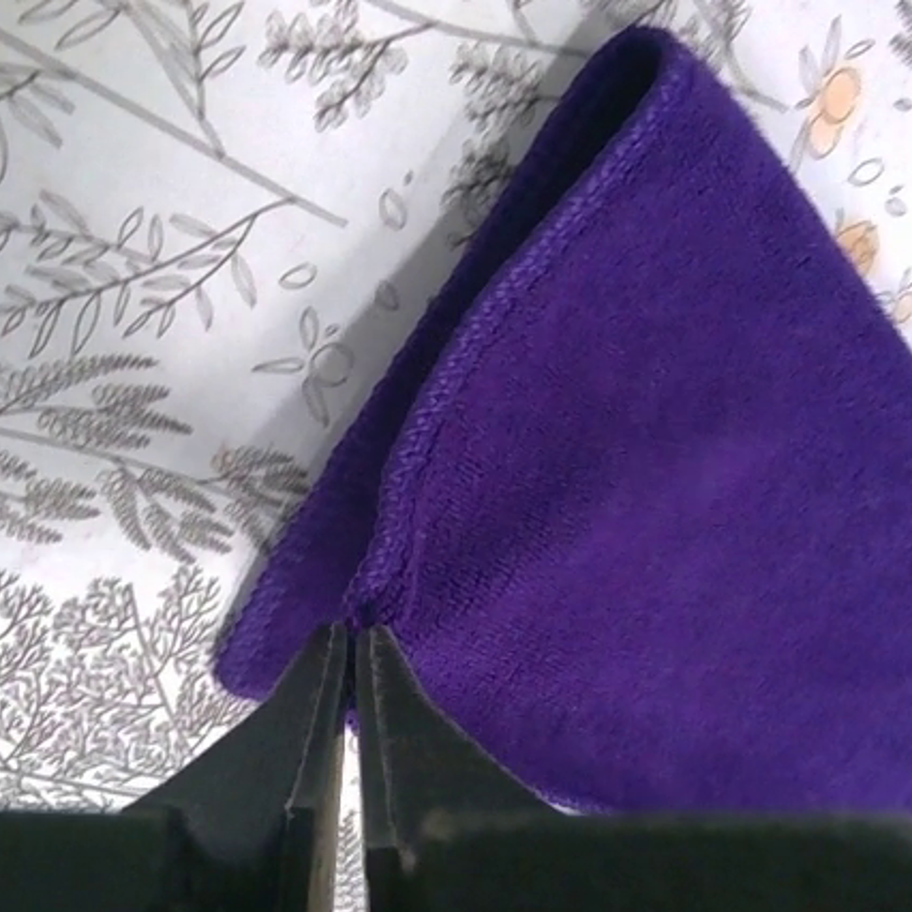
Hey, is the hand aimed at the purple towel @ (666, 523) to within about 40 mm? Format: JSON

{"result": false}

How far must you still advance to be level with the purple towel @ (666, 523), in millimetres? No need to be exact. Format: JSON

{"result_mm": 64}

